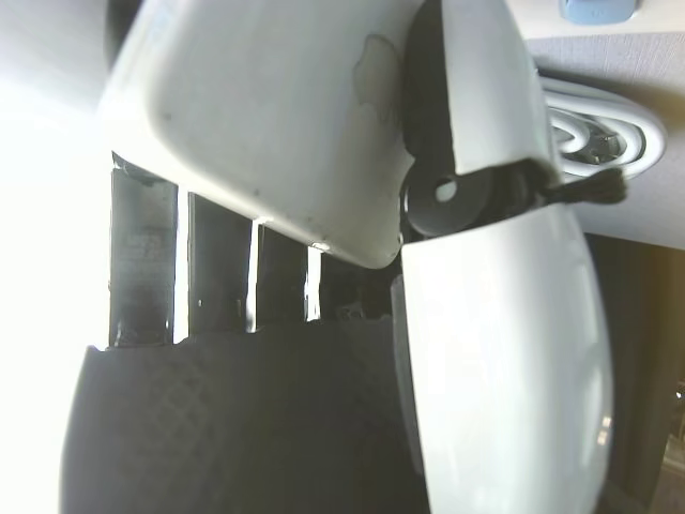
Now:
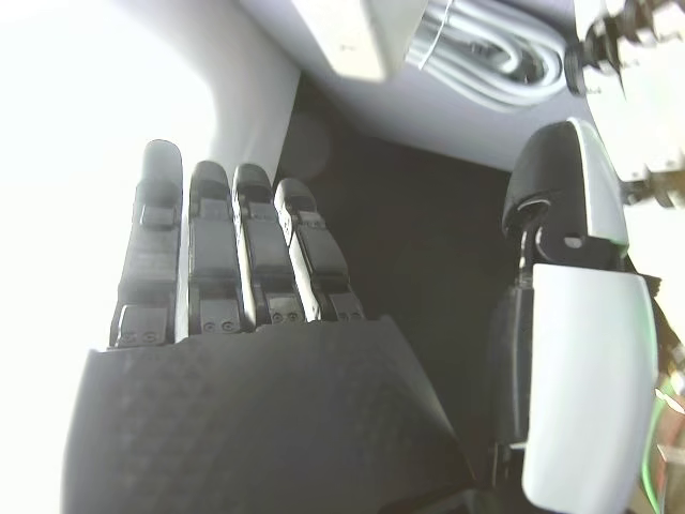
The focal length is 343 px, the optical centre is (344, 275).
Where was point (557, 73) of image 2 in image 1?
[638, 148]
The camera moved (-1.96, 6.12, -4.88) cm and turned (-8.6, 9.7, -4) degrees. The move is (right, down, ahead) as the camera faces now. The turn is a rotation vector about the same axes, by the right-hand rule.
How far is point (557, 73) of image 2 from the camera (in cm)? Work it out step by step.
Same point in image 1: (638, 148)
Lens distortion: too large to triangulate
Depth ~ 23.9 cm
